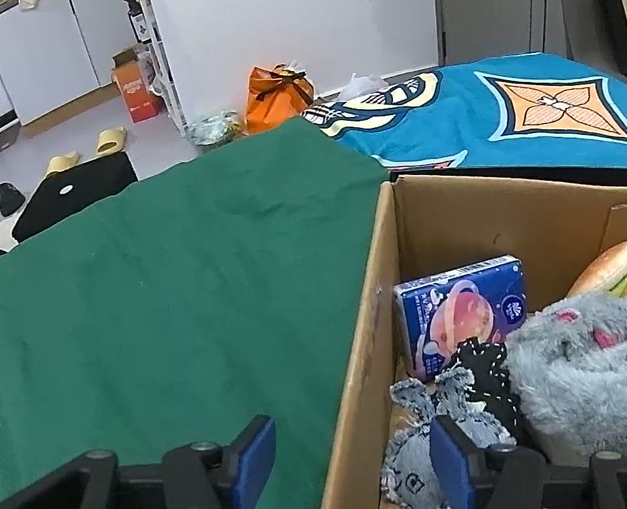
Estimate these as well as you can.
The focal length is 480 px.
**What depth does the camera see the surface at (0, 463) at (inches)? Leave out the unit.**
10.7

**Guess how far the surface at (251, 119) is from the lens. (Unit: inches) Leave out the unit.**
52.2

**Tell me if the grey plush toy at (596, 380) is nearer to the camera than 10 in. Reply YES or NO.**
YES

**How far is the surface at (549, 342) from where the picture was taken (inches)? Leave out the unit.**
7.4

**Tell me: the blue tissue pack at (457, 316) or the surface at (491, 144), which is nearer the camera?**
blue tissue pack at (457, 316)

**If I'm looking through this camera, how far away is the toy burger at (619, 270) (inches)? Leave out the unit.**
7.7

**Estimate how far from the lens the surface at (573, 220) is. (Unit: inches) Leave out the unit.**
9.0

